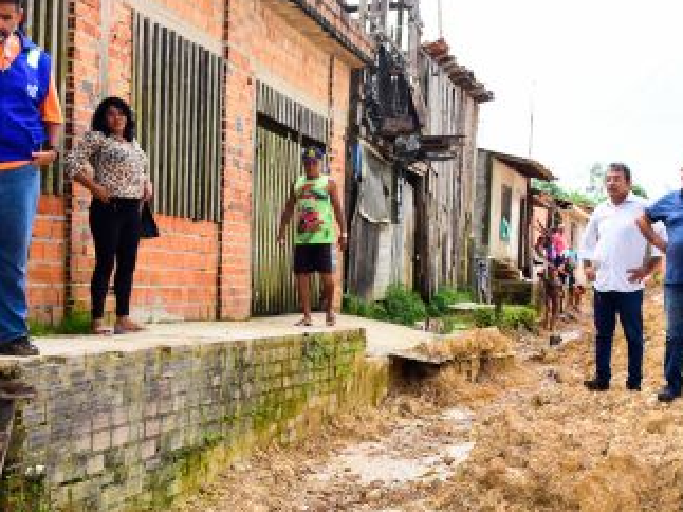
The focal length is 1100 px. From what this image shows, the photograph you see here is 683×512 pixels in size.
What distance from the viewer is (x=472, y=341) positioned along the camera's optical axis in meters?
12.3

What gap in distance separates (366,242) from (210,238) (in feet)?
17.7

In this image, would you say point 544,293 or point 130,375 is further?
point 544,293

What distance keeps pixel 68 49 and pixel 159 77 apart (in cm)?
135

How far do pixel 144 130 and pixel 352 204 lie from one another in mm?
5851

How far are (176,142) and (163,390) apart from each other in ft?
10.5

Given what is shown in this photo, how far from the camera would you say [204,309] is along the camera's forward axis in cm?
923

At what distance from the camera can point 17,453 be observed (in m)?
4.48

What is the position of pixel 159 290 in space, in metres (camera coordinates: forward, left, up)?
(8.38, 1.39, -0.27)

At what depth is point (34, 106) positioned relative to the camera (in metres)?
5.10

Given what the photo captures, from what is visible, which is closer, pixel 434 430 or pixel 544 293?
pixel 434 430

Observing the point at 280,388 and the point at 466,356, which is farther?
the point at 466,356

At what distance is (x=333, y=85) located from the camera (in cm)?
1280

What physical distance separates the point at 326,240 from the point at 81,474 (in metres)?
4.44

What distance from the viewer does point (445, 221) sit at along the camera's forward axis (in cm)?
1877

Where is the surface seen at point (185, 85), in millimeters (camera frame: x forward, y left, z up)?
(8812, 1239, 1327)

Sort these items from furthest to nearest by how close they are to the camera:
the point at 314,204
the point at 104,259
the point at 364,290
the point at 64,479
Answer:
the point at 364,290 > the point at 314,204 > the point at 104,259 > the point at 64,479

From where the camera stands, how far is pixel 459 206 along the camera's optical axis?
1980cm

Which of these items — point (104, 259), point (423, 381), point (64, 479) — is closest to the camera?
point (64, 479)

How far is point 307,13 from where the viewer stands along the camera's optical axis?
10.9 metres

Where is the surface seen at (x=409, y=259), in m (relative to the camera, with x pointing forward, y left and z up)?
(16.90, -1.02, -0.07)

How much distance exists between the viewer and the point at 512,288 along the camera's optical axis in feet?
70.7

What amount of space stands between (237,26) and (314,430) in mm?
3726
